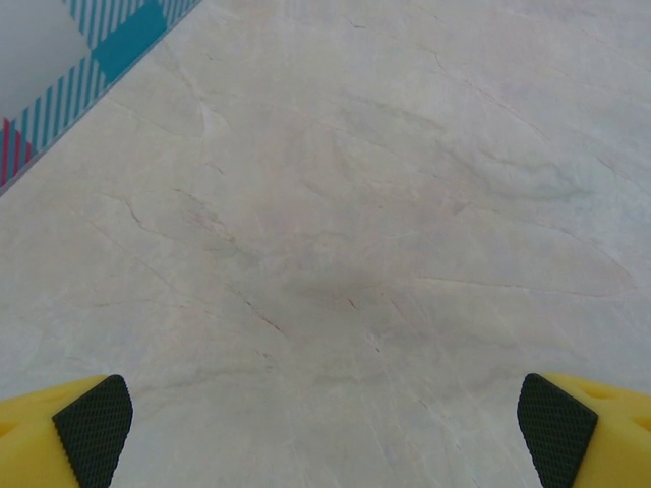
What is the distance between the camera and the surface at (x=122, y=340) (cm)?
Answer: 20.5 centimetres.
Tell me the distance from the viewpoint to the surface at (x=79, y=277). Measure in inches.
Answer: 8.7 inches.
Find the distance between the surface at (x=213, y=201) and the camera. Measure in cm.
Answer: 24.2 centimetres.
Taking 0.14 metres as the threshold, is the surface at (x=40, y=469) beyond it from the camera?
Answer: No.
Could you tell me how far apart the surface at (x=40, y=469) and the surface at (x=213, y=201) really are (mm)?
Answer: 188 millimetres.
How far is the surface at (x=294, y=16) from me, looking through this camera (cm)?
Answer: 31.9 centimetres.
